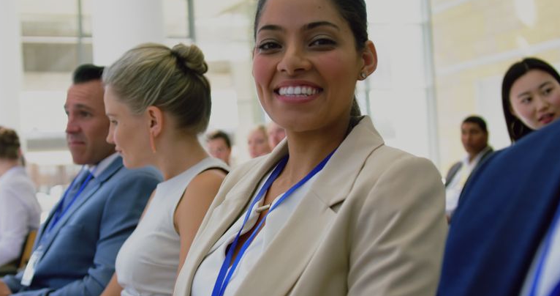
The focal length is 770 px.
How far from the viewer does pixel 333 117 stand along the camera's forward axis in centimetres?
182

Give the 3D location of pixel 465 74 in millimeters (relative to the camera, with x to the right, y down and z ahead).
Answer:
(3648, -1447, 15229)

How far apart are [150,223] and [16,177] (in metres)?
2.74

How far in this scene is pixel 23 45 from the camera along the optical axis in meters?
14.2

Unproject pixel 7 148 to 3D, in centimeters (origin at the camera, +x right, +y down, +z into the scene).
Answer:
(-185, 0, 516)

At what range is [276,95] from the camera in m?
1.85

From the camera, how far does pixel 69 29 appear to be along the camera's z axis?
1439 cm

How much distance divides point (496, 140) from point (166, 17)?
6647 mm

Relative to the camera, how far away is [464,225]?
0.99 m

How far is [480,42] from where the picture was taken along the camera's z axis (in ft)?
48.5

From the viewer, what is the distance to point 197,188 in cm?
234

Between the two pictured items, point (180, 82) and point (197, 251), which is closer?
point (197, 251)

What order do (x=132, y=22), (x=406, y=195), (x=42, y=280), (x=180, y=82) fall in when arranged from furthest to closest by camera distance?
(x=132, y=22)
(x=42, y=280)
(x=180, y=82)
(x=406, y=195)

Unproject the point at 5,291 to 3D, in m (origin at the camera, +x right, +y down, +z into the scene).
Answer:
(-1.11, 0.58, 3.05)

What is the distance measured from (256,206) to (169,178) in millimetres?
728

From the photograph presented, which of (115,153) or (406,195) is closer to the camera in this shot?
(406,195)

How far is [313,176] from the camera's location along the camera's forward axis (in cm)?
178

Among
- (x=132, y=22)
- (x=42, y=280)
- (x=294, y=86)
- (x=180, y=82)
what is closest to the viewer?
(x=294, y=86)

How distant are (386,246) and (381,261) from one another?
3cm

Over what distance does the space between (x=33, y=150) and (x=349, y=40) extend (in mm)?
12831

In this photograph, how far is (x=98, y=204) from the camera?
2853 mm

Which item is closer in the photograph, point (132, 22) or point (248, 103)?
point (132, 22)

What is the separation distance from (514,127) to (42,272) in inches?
84.2
